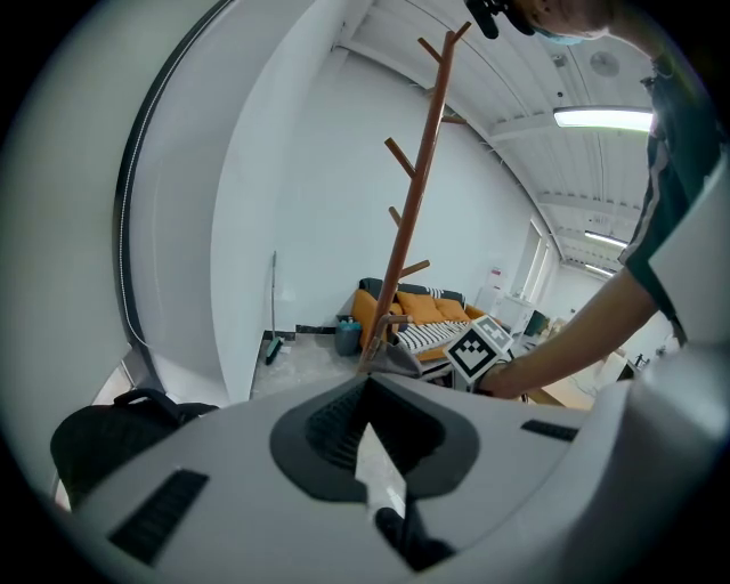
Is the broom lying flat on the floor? No, the broom is standing upright near the wall.
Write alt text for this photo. A fisheye view of a white room with a wooden coat rack, a sofa and a person's arm reaching in from the right.
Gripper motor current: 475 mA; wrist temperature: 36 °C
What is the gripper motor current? The gripper motor current is 475 mA.
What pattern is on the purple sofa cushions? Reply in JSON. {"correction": "The plain cushions on the sofa are orange, not purple.", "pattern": "none"}
Measure how much further back the spot at pixel (502,283) is relative to the rack at (415,193). (Unit: meters) Number only. 1.79
